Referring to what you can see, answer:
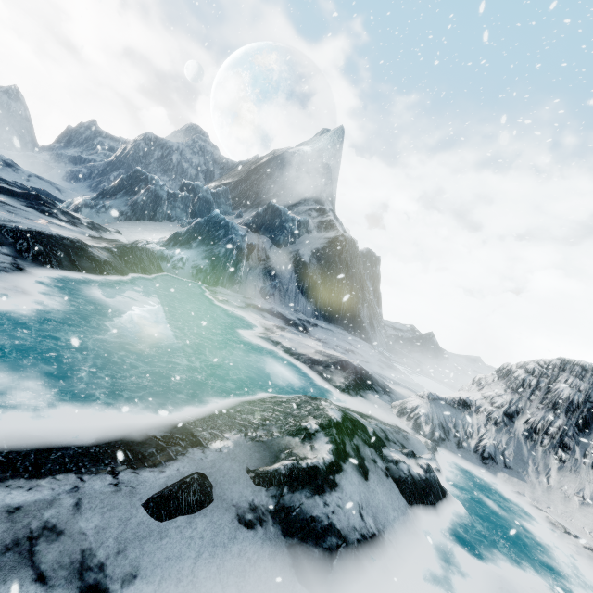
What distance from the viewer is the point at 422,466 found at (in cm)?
674

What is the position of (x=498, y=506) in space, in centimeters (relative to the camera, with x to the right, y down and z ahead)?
(519, 540, 763)

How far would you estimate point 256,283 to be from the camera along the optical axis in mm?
27281

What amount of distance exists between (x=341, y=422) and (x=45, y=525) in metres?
4.74

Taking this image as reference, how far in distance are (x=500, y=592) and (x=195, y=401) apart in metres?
6.16

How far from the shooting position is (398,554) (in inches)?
178

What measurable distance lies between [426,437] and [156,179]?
38.1m

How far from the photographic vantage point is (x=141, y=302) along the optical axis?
12383 millimetres

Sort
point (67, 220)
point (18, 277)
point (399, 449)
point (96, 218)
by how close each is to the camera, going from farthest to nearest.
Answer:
point (96, 218), point (67, 220), point (18, 277), point (399, 449)

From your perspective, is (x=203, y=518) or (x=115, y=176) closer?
(x=203, y=518)

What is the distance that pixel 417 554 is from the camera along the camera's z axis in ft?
15.5

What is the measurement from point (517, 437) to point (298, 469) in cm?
993

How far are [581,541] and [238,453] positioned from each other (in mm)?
8797

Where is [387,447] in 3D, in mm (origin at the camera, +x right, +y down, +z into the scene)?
(2161, 3587, 7020)

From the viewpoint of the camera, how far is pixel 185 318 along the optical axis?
12.9 m

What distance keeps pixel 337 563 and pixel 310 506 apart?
27.4 inches

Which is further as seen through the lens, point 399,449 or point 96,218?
point 96,218

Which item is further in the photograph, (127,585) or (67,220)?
(67,220)

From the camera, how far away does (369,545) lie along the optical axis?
4301 millimetres

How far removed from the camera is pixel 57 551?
256 cm

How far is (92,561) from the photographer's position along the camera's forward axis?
262 cm

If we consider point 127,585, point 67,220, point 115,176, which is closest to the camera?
point 127,585

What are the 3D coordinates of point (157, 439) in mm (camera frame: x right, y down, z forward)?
(-2095, 2165, 4484)
